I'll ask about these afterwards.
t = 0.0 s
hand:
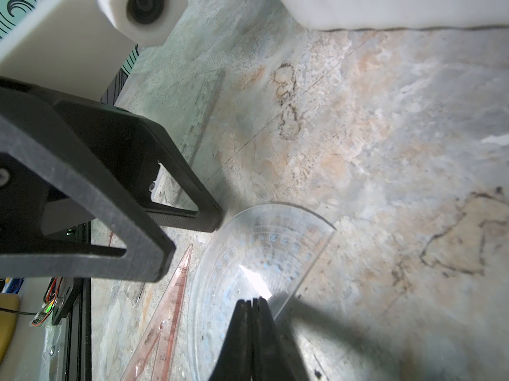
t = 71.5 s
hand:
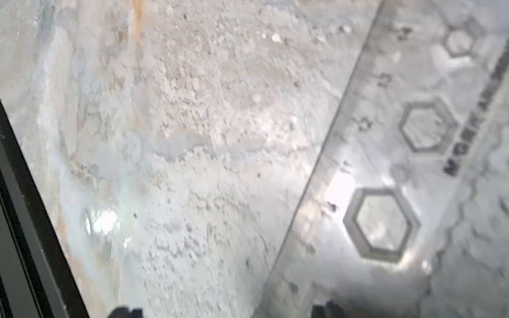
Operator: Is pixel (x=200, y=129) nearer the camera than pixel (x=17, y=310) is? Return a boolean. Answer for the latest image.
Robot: true
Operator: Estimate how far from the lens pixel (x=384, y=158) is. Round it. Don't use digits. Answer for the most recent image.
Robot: nine centimetres
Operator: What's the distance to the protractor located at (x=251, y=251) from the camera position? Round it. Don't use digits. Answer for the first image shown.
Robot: eleven centimetres
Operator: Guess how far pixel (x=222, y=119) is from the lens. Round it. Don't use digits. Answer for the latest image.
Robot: twelve centimetres
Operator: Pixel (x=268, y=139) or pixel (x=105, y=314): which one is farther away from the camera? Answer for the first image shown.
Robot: pixel (x=105, y=314)
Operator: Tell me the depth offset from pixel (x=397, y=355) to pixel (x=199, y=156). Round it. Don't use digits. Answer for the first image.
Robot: ten centimetres
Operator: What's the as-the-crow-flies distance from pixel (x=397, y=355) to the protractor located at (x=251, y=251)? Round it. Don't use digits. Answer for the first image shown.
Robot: seven centimetres
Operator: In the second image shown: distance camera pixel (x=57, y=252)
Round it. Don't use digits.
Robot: eighteen centimetres
